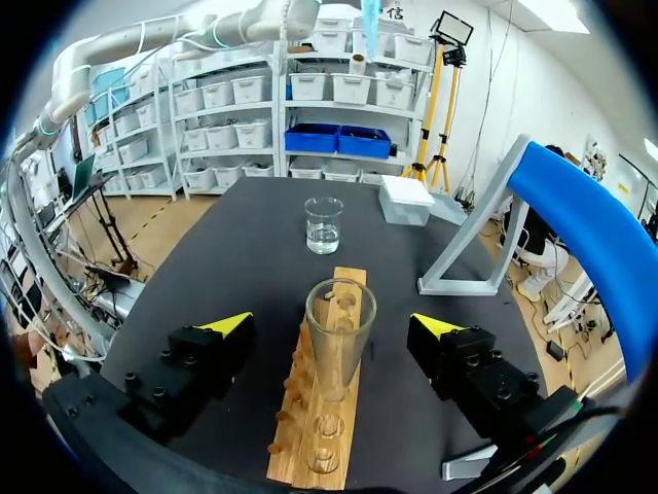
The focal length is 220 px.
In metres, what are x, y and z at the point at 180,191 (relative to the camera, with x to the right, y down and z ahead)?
(-1.955, -0.619, 2.220)

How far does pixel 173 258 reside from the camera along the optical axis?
0.341 meters

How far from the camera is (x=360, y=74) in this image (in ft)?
3.923

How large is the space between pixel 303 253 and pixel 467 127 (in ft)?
7.857

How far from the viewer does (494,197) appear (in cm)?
20.7

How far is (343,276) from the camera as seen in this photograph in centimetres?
23.3

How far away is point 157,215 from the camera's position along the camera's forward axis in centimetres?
179.9

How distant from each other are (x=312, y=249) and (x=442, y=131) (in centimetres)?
218.8

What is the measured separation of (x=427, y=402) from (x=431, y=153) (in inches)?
91.38

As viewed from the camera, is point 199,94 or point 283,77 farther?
point 199,94

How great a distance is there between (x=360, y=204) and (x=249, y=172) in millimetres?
1687

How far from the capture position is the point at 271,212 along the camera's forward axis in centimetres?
48.4

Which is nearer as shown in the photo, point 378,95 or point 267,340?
point 267,340

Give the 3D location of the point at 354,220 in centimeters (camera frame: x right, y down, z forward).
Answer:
(4.5, -4.3, 47.5)

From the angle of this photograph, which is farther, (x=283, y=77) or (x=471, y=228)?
(x=283, y=77)

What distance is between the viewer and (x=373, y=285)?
1.090 feet

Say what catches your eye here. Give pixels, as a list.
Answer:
- clear test tube [339,320]

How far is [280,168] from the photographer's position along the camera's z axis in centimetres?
181.0
